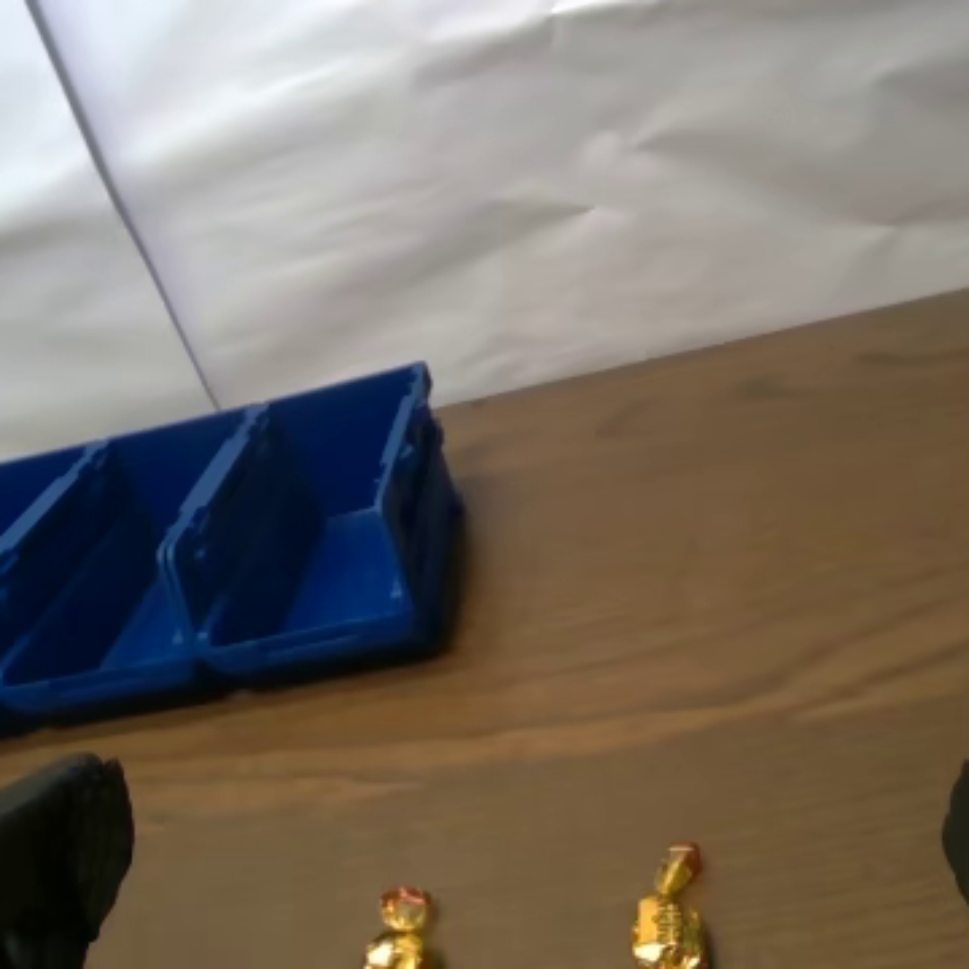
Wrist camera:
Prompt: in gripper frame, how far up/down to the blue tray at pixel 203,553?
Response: Down 132 millimeters

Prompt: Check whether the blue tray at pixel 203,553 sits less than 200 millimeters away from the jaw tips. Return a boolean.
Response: False

